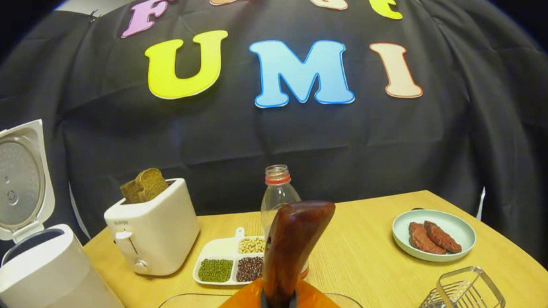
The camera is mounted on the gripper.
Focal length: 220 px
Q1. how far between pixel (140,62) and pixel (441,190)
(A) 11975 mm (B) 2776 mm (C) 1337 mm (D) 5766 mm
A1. (C) 1337 mm

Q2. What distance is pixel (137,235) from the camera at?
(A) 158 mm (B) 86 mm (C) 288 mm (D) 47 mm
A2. (C) 288 mm

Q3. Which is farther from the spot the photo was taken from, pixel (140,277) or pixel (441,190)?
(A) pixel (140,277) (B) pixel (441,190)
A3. (B) pixel (441,190)

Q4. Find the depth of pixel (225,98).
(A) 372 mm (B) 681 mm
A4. (B) 681 mm

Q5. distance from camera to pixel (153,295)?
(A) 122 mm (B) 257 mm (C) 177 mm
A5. (B) 257 mm

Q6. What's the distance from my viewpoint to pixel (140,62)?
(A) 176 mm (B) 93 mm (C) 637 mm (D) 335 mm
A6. (C) 637 mm

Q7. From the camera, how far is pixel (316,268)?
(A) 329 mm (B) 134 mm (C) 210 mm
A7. (A) 329 mm

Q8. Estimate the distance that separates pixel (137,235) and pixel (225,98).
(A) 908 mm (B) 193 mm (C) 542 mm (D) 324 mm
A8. (C) 542 mm

